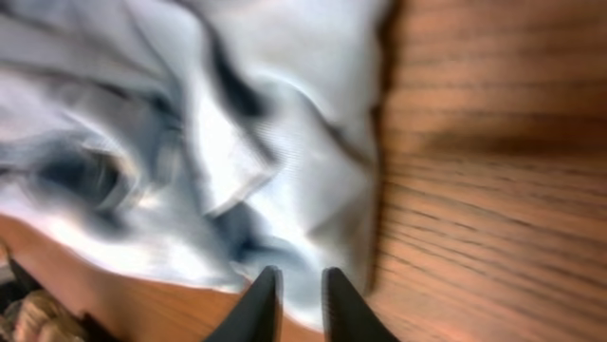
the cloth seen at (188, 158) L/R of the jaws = left
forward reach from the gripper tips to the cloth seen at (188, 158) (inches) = 1.7
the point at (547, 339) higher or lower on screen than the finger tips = lower
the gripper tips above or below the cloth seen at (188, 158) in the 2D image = below
